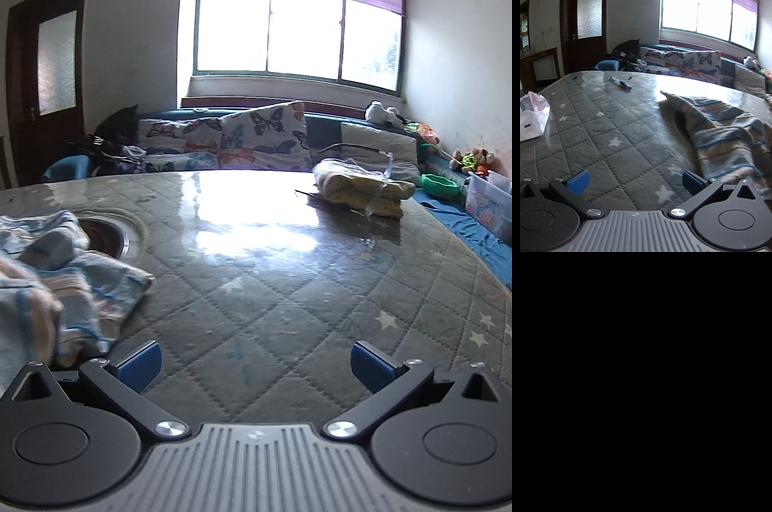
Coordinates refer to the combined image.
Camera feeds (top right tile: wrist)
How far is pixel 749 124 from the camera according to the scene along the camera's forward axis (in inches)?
10.84

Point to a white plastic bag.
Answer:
[526, 118]

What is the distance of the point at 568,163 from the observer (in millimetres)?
209

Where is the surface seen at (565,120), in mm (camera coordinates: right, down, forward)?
(-192, -17, 307)

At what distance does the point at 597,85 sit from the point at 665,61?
1.326 m

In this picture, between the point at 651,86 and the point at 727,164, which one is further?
the point at 651,86

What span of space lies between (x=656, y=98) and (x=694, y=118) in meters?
0.155

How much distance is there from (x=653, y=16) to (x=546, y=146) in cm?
182.0

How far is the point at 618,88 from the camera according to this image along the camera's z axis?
18.59 inches

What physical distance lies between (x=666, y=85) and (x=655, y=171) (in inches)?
15.75

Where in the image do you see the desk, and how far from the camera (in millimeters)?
(600, 124), 303 millimeters

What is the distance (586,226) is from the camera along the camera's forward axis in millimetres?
49

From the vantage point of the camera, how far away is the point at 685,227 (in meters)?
0.051

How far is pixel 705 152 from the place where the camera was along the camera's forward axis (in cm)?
23.8

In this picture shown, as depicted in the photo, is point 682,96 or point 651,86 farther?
point 651,86

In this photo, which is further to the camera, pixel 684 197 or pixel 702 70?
pixel 702 70

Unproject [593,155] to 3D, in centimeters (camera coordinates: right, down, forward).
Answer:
(-8.9, 5.0, 23.0)

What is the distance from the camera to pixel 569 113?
0.330m

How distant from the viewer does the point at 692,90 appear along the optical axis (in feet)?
1.742
